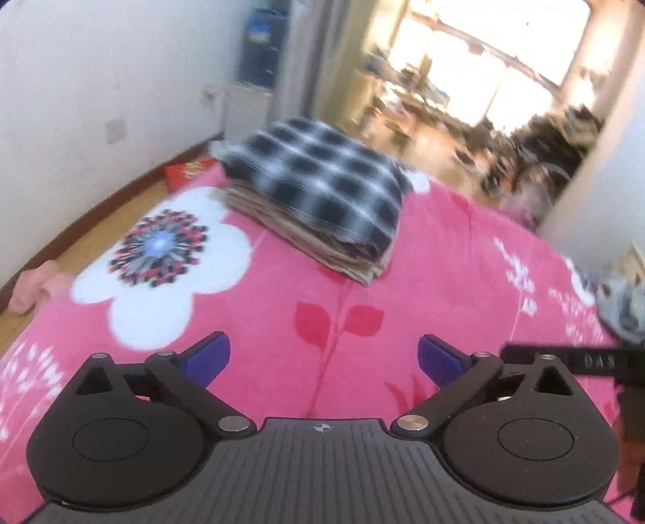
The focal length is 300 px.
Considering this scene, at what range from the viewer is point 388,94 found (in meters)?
2.38

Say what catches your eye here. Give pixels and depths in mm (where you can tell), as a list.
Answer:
- wooden floor (100, 226): 882 mm
- water dispenser (254, 80)
- folded black-and-white plaid garment (323, 185): 358 mm
- red packet (188, 171): 1105 mm
- folded beige garment (318, 246): 355 mm
- pink flowered blanket (443, 273): 417 mm

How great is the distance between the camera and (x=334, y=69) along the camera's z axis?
1.26 metres

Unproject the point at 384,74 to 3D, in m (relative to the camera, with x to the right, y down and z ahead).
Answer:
(0.365, -1.153, 1.528)

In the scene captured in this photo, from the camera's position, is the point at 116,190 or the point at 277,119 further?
the point at 277,119

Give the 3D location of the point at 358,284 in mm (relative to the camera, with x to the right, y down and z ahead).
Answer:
(42, 21, 364)

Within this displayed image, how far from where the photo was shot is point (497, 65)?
1961mm

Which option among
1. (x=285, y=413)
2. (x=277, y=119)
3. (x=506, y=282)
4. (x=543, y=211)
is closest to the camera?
(x=285, y=413)

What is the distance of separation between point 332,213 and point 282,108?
3.596 ft

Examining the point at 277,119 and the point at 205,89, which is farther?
the point at 277,119

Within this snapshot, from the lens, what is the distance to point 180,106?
3.290 feet

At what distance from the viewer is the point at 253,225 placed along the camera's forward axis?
0.38m

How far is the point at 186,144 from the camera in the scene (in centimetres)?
116.4

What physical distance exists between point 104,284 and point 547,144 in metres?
2.08

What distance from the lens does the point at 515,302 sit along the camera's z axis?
416mm

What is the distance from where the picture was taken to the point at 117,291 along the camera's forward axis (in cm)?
27.1

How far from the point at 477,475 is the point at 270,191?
0.35 m

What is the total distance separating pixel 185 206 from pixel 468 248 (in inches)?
17.57
